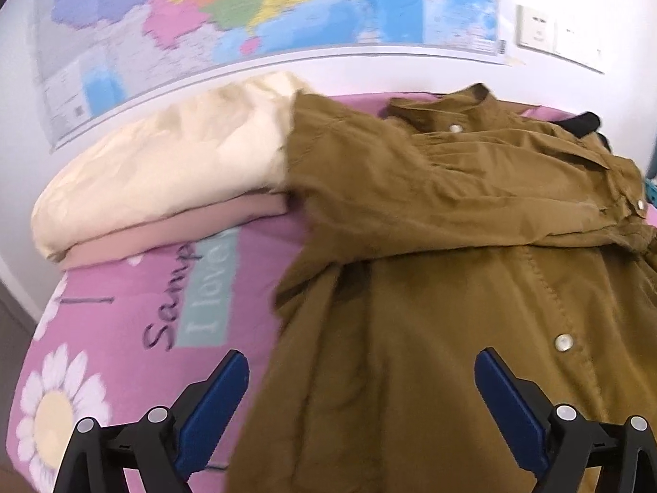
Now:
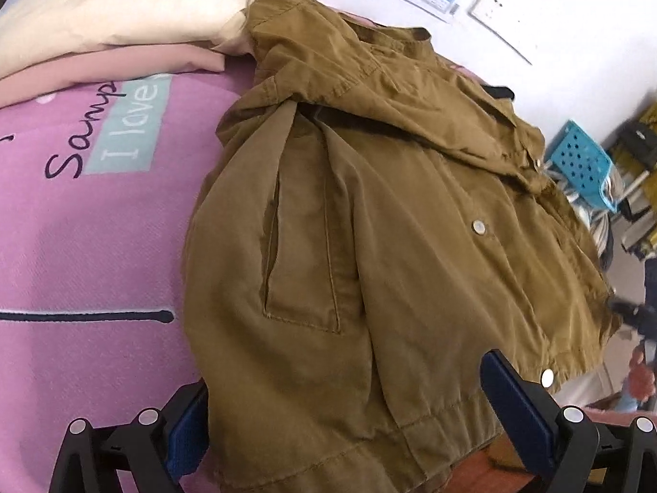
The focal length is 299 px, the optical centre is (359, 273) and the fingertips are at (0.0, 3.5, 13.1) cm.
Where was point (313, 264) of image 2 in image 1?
[340, 452]
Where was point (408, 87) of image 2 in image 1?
[471, 180]
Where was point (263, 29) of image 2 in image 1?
[299, 172]
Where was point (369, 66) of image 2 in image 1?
[417, 179]
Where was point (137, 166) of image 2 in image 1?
[216, 340]
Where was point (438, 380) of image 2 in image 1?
out of view
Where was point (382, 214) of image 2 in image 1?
[417, 388]
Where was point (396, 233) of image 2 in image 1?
[430, 406]
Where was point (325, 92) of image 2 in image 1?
[358, 251]
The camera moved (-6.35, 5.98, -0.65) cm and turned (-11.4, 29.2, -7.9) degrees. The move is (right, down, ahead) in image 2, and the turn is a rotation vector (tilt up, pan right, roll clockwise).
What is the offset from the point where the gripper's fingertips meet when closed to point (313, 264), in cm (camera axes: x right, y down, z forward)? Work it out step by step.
Same point in image 1: (340, 452)
Lens distortion: large, but it has little effect on this depth
With the camera's turn undone = (340, 452) rotated by (11.4, -29.2, 7.9) degrees = (152, 389)
Parallax in x = 152 - 313 = -161 px
Pixels from centre = 152 - 359 = -207 px
Depth = (focal length * move right - pixels from centre * move ahead) / parallax = (299 * (-6.35) - (-207) * (-0.65)) / (-161) = (-1898.65 - 134.55) / (-161) = -2033.2 / (-161) = 12.6 cm
Right of the camera = (x - centre x) * depth / focal length = (313 - 359) * 12.6 / 299 = -1.9 cm
Down from the camera = (y - centre y) * depth / focal length = (264 - 273) * 12.6 / 299 = -0.4 cm
From the fingertips = (right, down, depth) - fingertips = (-1.9, -0.4, 12.6) - (0.0, 3.5, 13.1) = (-1.9, -3.9, -0.5) cm
Between the fingers? no
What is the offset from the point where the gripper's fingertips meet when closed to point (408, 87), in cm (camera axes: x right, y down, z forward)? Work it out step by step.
Same point in image 1: (471, 180)
Lens distortion: large, but it has little effect on this depth
With the camera's turn undone = (471, 180) rotated by (11.4, -29.2, 7.9) degrees = (332, 124)
Parallax in x = 332 - 408 = -76 px
Pixels from centre = 332 - 359 = -27 px
Depth = (focal length * move right - pixels from centre * move ahead) / parallax = (299 * (-6.35) - (-27) * (-0.65)) / (-76) = (-1898.65 - 17.55) / (-76) = -1916.2 / (-76) = 25.2 cm
Right of the camera: about 4.9 cm
Down from the camera: about -18.4 cm
From the fingertips = (right, down, depth) - fingertips = (4.9, -18.4, 25.2) - (0.0, 3.5, 13.1) = (4.9, -21.9, 12.1) cm
Between the fingers? no
